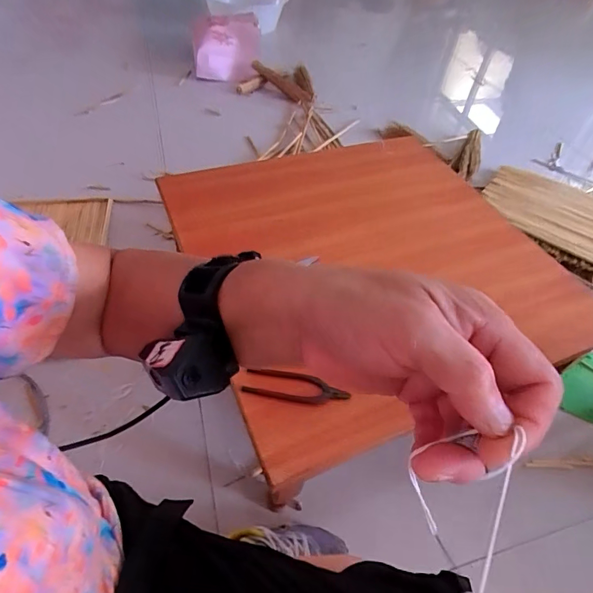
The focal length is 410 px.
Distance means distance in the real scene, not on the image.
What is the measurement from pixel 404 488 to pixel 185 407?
0.416 meters

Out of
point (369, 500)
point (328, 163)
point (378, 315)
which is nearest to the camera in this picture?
point (378, 315)

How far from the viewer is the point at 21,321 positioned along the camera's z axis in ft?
0.807

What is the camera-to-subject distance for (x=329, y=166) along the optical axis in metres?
1.022

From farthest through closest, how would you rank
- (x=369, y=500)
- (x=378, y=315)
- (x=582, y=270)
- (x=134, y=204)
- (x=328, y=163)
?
(x=134, y=204) > (x=582, y=270) > (x=328, y=163) > (x=369, y=500) > (x=378, y=315)

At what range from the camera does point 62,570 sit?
0.780 feet

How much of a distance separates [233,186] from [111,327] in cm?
75.4

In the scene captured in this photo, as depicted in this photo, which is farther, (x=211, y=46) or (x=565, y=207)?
(x=211, y=46)

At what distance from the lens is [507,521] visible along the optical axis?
73.1 centimetres

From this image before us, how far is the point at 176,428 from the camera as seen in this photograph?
2.548 ft

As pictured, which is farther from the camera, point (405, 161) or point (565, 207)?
point (565, 207)

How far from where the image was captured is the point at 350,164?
3.378 ft

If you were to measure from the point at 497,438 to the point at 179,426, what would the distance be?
2.340 feet

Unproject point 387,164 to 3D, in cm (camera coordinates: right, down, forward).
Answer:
(24.0, -34.9, 109.4)

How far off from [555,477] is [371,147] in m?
0.888

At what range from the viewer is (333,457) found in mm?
552

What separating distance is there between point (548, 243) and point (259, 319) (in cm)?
123.9

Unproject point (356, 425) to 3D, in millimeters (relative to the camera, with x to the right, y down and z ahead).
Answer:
(83, 179, 574)

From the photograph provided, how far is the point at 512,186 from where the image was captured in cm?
135.6

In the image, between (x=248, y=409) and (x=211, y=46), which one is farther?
(x=211, y=46)

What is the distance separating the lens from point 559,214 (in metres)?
1.260

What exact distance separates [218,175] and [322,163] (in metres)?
0.262

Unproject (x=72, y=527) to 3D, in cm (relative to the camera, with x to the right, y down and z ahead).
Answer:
(-13.4, 13.8, 24.8)
